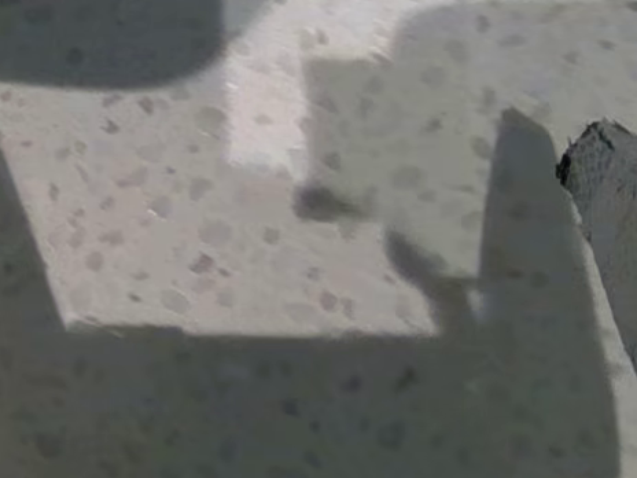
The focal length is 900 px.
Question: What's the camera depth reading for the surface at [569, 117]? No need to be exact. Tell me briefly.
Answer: I'd say 6 inches.

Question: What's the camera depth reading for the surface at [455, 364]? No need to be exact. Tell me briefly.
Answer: I'd say 6 inches.

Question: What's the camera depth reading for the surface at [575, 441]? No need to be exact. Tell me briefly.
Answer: I'd say 6 inches.

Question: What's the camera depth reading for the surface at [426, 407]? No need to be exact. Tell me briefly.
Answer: I'd say 6 inches.

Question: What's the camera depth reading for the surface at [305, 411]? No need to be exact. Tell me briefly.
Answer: I'd say 6 inches.

